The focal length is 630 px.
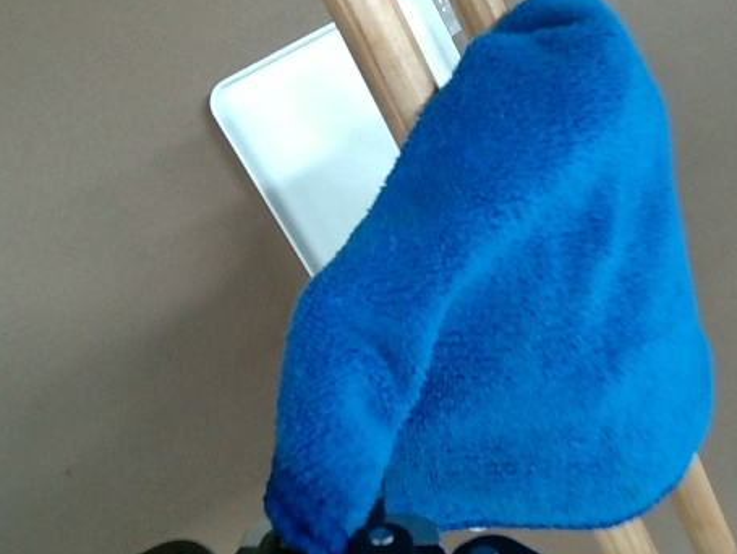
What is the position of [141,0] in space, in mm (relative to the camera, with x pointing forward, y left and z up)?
(247, 90, 110)

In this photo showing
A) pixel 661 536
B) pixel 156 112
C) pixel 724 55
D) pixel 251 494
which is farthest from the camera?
pixel 661 536

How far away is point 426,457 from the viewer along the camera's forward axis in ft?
0.469

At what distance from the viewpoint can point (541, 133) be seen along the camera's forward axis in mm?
132

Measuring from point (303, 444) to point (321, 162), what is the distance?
173 mm

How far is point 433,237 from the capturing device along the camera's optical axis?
12.9 centimetres

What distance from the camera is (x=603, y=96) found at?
134mm

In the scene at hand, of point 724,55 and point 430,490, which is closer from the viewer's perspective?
point 430,490

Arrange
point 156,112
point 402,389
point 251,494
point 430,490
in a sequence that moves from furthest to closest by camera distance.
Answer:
point 251,494 > point 156,112 > point 430,490 > point 402,389

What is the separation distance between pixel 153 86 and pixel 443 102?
0.518 feet

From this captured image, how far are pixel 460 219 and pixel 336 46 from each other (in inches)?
6.45

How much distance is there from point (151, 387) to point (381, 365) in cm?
17.6

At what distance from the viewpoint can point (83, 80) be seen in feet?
0.808

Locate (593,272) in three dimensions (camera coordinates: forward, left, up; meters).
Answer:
(0.146, -0.053, 0.001)

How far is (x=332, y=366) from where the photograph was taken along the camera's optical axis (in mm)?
122

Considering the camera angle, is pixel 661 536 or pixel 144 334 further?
pixel 661 536

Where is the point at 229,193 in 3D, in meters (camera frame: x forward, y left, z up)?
(0.266, 0.058, 0.035)

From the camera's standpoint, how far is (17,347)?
255 millimetres

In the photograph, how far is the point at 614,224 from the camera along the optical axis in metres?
0.146

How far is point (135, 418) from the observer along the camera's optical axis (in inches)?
10.63

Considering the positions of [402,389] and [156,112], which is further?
[156,112]

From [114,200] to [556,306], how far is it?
187mm

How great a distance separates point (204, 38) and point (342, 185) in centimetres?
8.2
